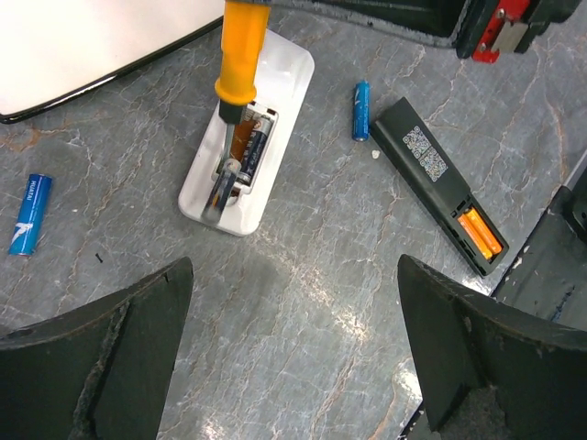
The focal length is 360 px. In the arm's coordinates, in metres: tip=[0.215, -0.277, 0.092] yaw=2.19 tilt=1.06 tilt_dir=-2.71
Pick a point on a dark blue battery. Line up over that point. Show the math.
Dark blue battery: pixel (255, 145)
Spot straight below the gripper: (252, 271)
Offset right in the picture ≈ -0.005 m
Offset up in the picture ≈ 0.075 m
Picture right, in the arm's axes = (cos(yaw), sin(yaw)) = (cos(2.19), sin(2.19)) = (-0.580, 0.814)
Picture up, in the arm's axes = (-sin(yaw), cos(yaw)) = (-0.814, -0.580)
Move = offset right × picture right + offset up × picture up = -0.005 × (-0.580, 0.814) + 0.075 × (-0.814, -0.580) = (-0.058, -0.048) m
Goal = tip + move = (0.215, -0.277) + (-0.058, -0.048) = (0.157, -0.325) m
Distance to move = √((-0.058)² + (-0.048)²) = 0.075 m
Lined up before the move (within 0.02 m)? 0.075 ≥ 0.02, so no
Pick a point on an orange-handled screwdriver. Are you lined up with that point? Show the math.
Orange-handled screwdriver: pixel (242, 55)
Spot straight below the gripper: (252, 271)
Offset right in the picture ≈ -0.025 m
Offset up in the picture ≈ 0.086 m
Picture right, in the arm's axes = (cos(yaw), sin(yaw)) = (cos(2.19), sin(2.19)) = (-0.580, 0.814)
Picture up, in the arm's axes = (-sin(yaw), cos(yaw)) = (-0.814, -0.580)
Move = offset right × picture right + offset up × picture up = -0.025 × (-0.580, 0.814) + 0.086 × (-0.814, -0.580) = (-0.056, -0.070) m
Goal = tip + move = (0.215, -0.277) + (-0.056, -0.070) = (0.159, -0.347) m
Distance to move = √((-0.056)² + (-0.070)²) = 0.090 m
Lined up (within 0.02 m)? 0.090 ≥ 0.02, so no
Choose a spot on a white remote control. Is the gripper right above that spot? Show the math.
White remote control: pixel (275, 78)
Spot straight below the gripper: (252, 271)
Offset right in the picture ≈ 0.009 m
Offset up in the picture ≈ 0.123 m
Picture right, in the arm's axes = (cos(yaw), sin(yaw)) = (cos(2.19), sin(2.19)) = (-0.580, 0.814)
Picture up, in the arm's axes = (-sin(yaw), cos(yaw)) = (-0.814, -0.580)
Move = offset right × picture right + offset up × picture up = 0.009 × (-0.580, 0.814) + 0.123 × (-0.814, -0.580) = (-0.105, -0.064) m
Goal = tip + move = (0.215, -0.277) + (-0.105, -0.064) = (0.110, -0.341) m
Distance to move = √((-0.105)² + (-0.064)²) = 0.123 m
Lined up (within 0.02 m)? 0.123 ≥ 0.02, so no
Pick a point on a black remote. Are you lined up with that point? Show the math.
Black remote: pixel (431, 165)
Spot straight below the gripper: (252, 271)
Offset right in the picture ≈ 0.129 m
Offset up in the picture ≈ 0.078 m
Picture right, in the arm's axes = (cos(yaw), sin(yaw)) = (cos(2.19), sin(2.19)) = (-0.580, 0.814)
Picture up, in the arm's axes = (-sin(yaw), cos(yaw)) = (-0.814, -0.580)
Move = offset right × picture right + offset up × picture up = 0.129 × (-0.580, 0.814) + 0.078 × (-0.814, -0.580) = (-0.138, 0.060) m
Goal = tip + move = (0.215, -0.277) + (-0.138, 0.060) = (0.077, -0.217) m
Distance to move = √((-0.138)² + 0.060²) = 0.150 m
Lined up (within 0.02 m)? 0.150 ≥ 0.02, so no
